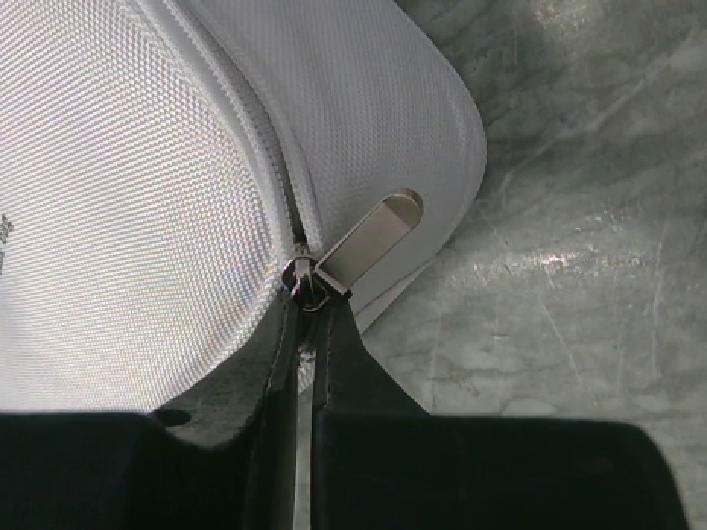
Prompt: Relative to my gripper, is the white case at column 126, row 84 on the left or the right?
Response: left

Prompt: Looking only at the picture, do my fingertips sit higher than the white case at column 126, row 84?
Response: no

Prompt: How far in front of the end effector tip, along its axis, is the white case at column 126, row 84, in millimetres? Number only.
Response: 30

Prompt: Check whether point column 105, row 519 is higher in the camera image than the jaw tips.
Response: no

